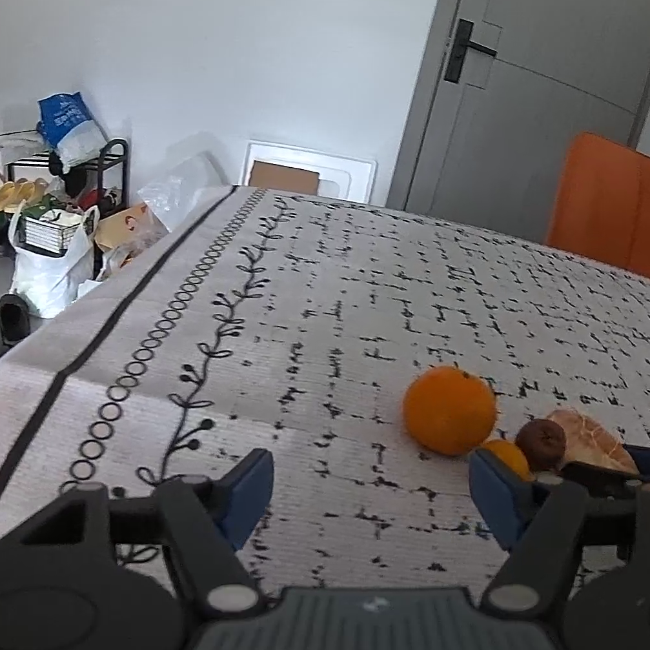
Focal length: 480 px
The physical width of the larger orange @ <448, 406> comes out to 1.7 in.
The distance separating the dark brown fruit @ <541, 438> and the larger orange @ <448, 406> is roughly 2.0 in.
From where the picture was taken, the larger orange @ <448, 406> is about 8.2 in away.
